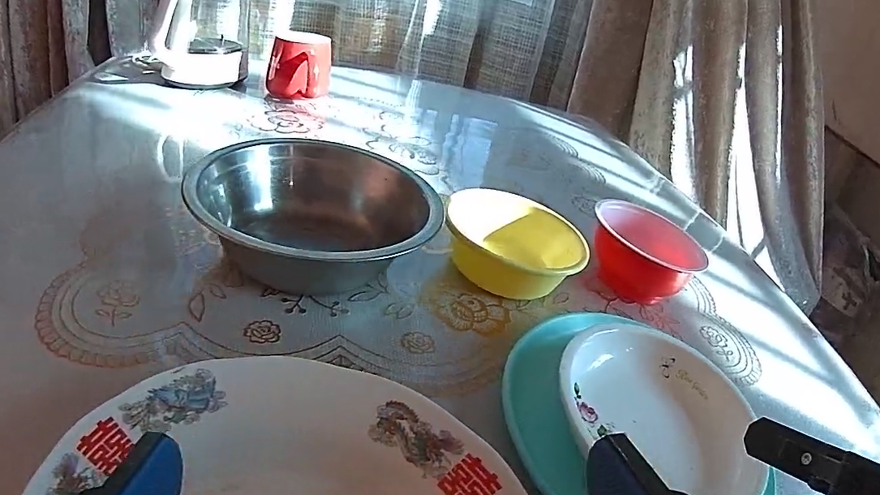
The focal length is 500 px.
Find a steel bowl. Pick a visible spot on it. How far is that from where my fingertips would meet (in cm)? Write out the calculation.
Where the fingertips would meet: at (382, 420), depth ≈ 13.1 cm
Steel bowl: at (311, 211), depth ≈ 38.3 cm
Ahead = object depth - fingertip depth = 38.3 - 13.1 = 25.2 cm
Right of the fingertips ≈ -5.6 cm
Down from the fingertips ≈ -9.6 cm
Total distance = √(ahead² + right² + down²) = √(25.2² + (-5.6)² + (-9.6)²) = 27.5 cm
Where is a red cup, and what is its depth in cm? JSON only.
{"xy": [298, 65], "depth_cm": 60.4}
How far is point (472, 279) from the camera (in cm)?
35.7
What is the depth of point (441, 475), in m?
0.195
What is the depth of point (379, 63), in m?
1.100
